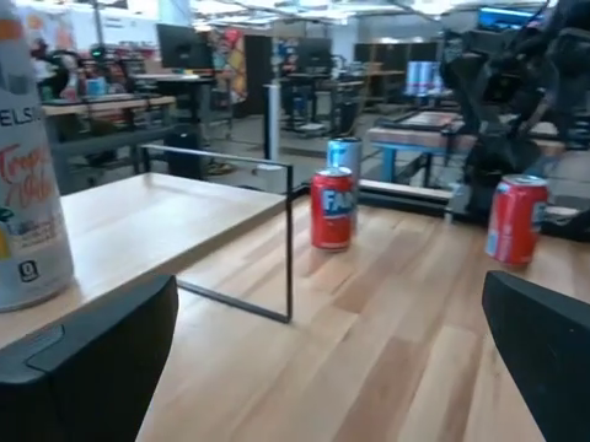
my fingertips and the tall pale can at (3, 161), less than 3 inches apart?

no

